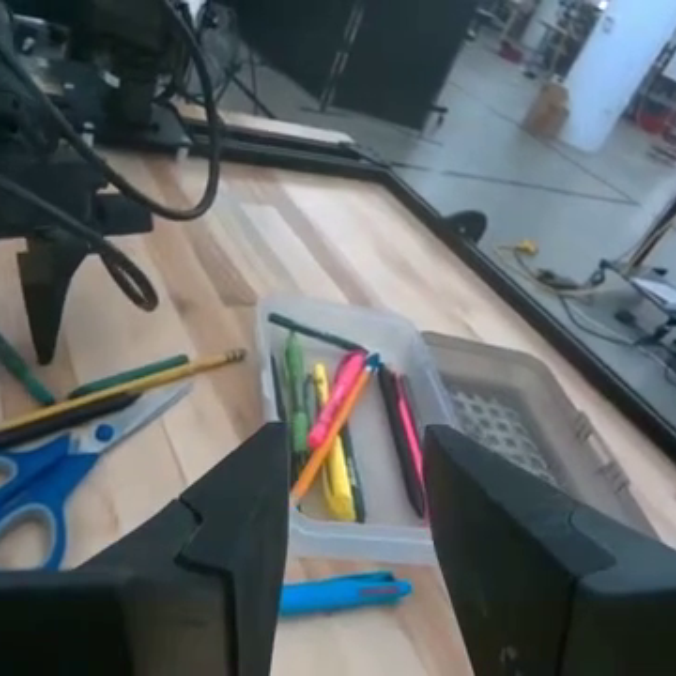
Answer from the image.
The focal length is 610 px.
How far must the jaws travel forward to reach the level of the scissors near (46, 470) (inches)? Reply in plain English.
The along-axis distance from the fingertips to the scissors near (46, 470) works out to 6.9 in.
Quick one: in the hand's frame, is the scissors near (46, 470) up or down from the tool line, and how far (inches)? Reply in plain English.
The gripper's vertical error to the scissors near (46, 470), expressed in its own frame, is 4.6 in down.
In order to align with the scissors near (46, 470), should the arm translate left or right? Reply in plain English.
With respect to the fingers, the scissors near (46, 470) is located on the left.
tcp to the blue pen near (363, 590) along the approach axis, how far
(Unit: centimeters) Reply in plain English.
The approach depth from the fingertips to the blue pen near (363, 590) is about 15.9 cm.
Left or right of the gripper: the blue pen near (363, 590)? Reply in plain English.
To line up with the blue pen near (363, 590), the gripper must shift right.
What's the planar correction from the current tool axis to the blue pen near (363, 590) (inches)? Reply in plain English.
The in-plane displacement from the gripper axis to the blue pen near (363, 590) amounts to 0.9 in right and 7.1 in down.
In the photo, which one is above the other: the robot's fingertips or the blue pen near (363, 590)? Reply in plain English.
In the photo, the robot's fingertips are above the blue pen near (363, 590).
